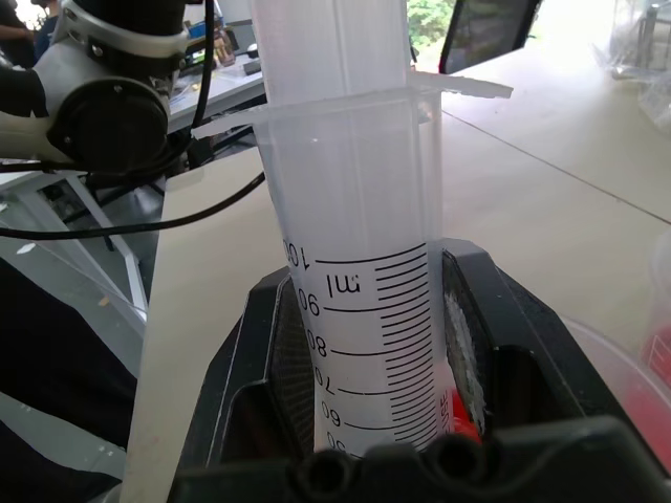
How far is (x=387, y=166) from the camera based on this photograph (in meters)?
0.071

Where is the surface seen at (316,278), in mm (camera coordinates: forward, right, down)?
(79, -3, 6)

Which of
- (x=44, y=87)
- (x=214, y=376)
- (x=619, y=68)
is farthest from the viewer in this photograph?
(x=619, y=68)

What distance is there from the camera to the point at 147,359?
320 mm

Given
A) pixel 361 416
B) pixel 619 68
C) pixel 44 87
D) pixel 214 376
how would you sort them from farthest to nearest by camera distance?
pixel 619 68 → pixel 44 87 → pixel 361 416 → pixel 214 376

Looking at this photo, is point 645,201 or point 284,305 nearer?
point 284,305

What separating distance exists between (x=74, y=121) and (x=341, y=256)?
0.721 feet

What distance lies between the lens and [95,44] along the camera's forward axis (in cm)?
21.2

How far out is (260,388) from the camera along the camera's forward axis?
62 mm

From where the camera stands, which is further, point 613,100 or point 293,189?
point 613,100

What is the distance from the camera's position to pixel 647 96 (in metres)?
0.410

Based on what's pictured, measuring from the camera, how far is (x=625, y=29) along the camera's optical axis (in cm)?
43.9

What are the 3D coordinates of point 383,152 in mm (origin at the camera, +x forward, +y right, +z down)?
(70, 9, -16)

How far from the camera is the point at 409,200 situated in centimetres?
7.4

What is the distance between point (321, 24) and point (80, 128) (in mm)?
217

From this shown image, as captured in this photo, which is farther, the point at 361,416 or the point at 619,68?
the point at 619,68

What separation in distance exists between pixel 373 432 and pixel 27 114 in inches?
9.89

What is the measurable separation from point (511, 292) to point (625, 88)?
57.9 cm

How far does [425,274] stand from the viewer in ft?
0.263

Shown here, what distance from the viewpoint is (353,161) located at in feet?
0.230

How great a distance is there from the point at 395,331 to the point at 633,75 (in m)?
0.505

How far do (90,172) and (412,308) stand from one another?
0.797ft

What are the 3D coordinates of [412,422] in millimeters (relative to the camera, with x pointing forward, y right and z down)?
(90, 18, 38)
